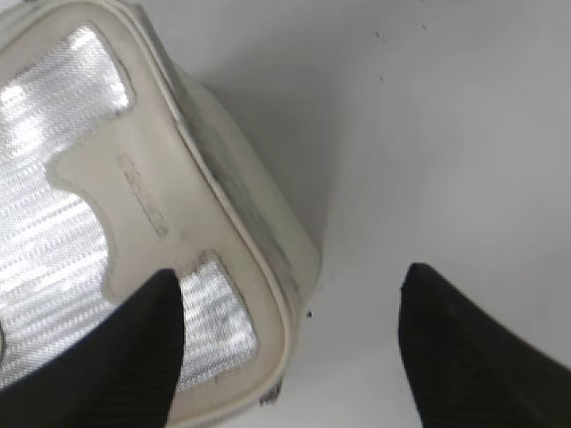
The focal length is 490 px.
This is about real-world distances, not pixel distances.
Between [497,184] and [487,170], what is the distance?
11 millimetres

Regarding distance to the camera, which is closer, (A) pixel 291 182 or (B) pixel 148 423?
(B) pixel 148 423

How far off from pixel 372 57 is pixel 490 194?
0.378 feet

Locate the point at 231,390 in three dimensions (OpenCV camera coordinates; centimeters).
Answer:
(-2.1, 6.8, 19.2)

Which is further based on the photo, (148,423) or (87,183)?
(87,183)

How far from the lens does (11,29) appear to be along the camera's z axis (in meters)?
0.22

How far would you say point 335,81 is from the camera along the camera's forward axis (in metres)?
0.33

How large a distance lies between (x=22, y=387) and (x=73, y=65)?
177mm

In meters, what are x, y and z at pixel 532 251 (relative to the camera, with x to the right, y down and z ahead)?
(0.151, 0.023, 0.300)

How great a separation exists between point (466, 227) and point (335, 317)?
101mm

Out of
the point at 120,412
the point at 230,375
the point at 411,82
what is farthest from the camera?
the point at 411,82

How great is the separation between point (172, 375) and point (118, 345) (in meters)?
0.03

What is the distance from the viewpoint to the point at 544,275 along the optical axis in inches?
11.76

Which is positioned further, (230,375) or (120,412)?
(230,375)

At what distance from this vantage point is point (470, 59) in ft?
1.01

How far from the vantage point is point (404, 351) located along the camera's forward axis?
117 millimetres

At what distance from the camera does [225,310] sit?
0.20 m

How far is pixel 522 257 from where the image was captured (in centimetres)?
30.1

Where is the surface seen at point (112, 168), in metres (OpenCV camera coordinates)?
(-0.074, -0.020, 0.213)

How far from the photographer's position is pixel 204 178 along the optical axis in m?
0.20

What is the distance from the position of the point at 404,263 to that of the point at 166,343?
9.09 inches

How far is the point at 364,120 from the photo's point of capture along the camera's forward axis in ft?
1.05

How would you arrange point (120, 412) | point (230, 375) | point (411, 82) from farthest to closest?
point (411, 82)
point (230, 375)
point (120, 412)
